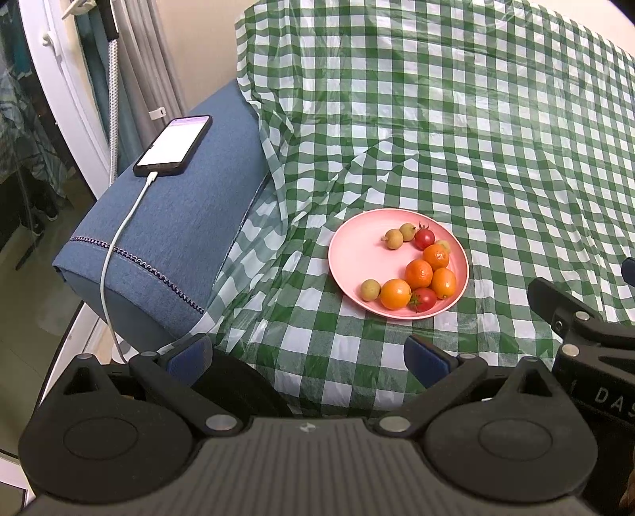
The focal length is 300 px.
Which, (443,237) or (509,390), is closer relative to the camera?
(509,390)

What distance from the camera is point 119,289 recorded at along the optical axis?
23.9cm

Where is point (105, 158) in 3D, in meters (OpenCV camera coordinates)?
(-0.755, -0.393, 0.845)

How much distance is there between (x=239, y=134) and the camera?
437 mm

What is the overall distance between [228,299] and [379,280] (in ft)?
0.651

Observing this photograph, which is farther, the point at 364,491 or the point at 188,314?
the point at 188,314

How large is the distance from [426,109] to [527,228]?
0.357 meters

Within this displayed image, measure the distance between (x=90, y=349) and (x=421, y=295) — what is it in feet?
3.723

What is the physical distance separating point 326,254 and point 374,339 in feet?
0.489

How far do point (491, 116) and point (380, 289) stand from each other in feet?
1.824

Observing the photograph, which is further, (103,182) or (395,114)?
(103,182)

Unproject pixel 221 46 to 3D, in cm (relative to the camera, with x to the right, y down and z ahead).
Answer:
(-29.5, -73.3, 75.5)

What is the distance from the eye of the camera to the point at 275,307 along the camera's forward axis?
1.212 ft

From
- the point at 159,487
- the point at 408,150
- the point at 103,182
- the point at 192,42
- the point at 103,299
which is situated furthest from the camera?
the point at 103,182

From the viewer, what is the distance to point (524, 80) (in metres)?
0.482

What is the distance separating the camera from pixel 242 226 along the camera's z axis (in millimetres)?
446

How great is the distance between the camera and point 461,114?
565mm

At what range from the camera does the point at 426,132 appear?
0.602 metres

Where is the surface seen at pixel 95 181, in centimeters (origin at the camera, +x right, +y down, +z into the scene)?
(-80.0, -31.3, 85.5)

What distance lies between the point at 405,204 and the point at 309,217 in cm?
17.5

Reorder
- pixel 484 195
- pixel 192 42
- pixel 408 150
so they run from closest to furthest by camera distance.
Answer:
pixel 484 195
pixel 408 150
pixel 192 42

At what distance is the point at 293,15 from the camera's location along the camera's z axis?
20.41 inches

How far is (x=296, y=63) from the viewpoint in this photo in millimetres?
560
